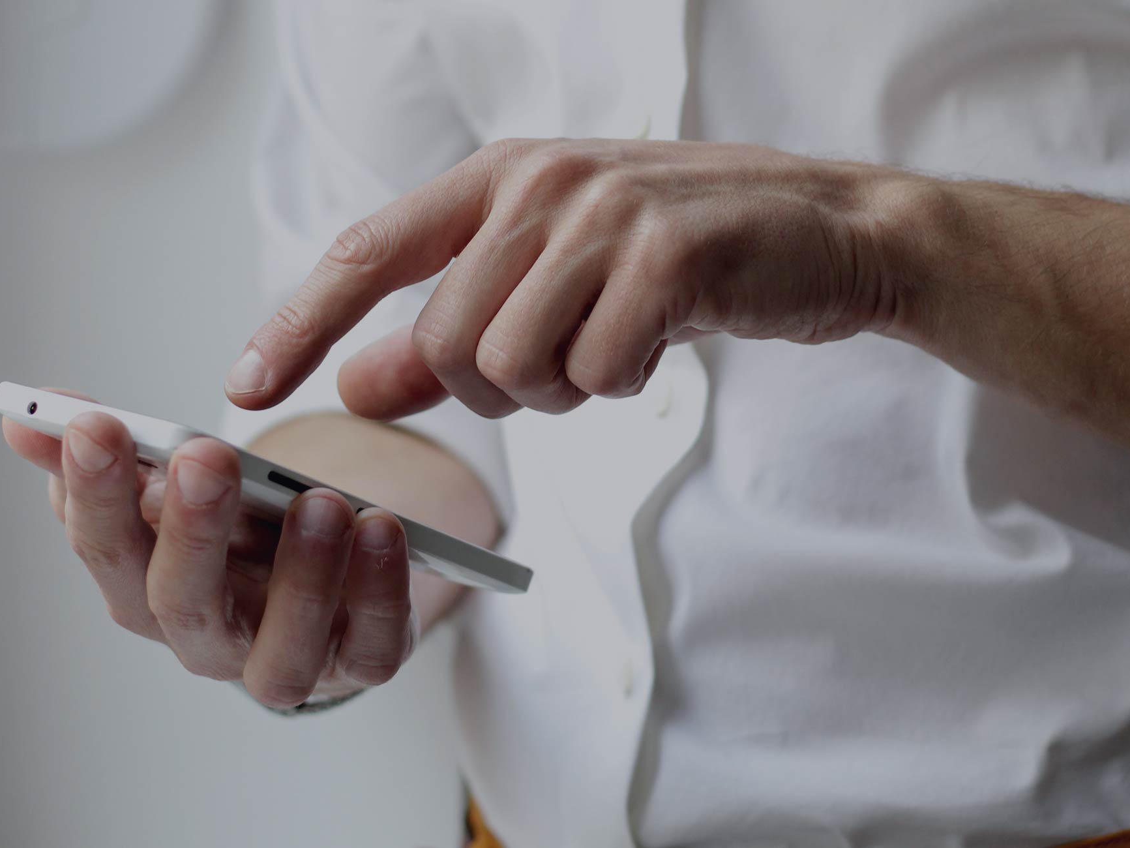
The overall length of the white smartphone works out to 13 cm.
